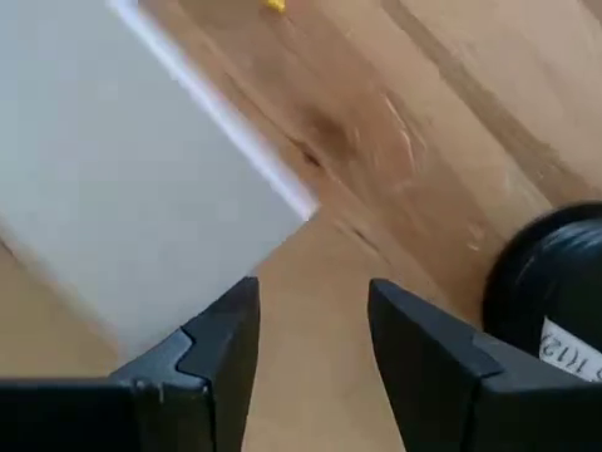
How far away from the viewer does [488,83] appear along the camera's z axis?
4.95 inches

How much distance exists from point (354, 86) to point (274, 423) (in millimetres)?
116

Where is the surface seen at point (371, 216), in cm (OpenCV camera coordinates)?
(2.2, -0.3, 13.1)

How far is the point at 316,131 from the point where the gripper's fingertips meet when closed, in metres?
0.051

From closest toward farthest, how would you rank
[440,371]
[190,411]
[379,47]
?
[190,411] < [440,371] < [379,47]

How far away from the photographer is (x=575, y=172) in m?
0.130

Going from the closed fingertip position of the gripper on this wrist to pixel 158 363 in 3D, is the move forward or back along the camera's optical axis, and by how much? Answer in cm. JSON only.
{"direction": "back", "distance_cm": 5.0}

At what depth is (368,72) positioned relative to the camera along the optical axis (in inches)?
4.89

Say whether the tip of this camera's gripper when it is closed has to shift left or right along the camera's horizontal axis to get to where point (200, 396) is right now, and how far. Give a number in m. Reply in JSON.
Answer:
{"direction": "left", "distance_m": 0.018}

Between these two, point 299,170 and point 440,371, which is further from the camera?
point 299,170

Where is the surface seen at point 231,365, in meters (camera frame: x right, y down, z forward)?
(-0.012, 0.024, 0.068)

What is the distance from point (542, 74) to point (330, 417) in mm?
129

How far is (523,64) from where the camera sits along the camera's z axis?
12.5cm

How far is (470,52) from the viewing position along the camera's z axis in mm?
124

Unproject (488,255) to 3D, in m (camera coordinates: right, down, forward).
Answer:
(0.060, 0.010, 0.133)

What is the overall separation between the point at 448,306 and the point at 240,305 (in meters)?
0.081

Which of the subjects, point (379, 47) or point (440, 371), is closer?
point (440, 371)

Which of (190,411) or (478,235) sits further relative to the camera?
(478,235)

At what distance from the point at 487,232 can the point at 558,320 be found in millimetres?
37

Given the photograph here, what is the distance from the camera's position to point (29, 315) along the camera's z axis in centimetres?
13.3

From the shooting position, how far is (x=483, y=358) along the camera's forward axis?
6.5cm

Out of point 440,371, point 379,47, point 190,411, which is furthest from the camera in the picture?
point 379,47

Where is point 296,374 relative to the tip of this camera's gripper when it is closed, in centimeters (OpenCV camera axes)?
(-0.6, 3.2, 2.8)

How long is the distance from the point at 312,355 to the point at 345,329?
0.014 metres

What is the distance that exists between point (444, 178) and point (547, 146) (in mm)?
33

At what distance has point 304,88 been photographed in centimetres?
12.5

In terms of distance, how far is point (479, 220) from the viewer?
13.2 centimetres
